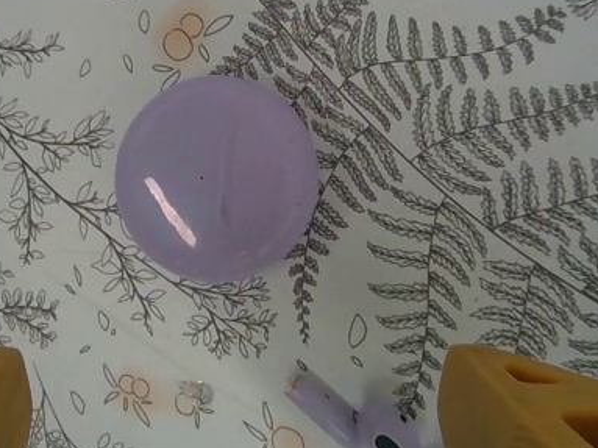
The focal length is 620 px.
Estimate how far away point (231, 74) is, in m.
0.16
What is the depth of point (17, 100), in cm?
17.7
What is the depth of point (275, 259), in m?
0.14
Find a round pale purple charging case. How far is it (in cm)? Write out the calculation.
Location: (217, 188)
Edges: (217, 77), (217, 281)
Size in the image = 281 - 77 = 204 px
Physical size ≈ 4.8 cm
Distance from the camera = focal length × physical size / size in the image = 620 × 4.8 / 204 = 14.6 cm
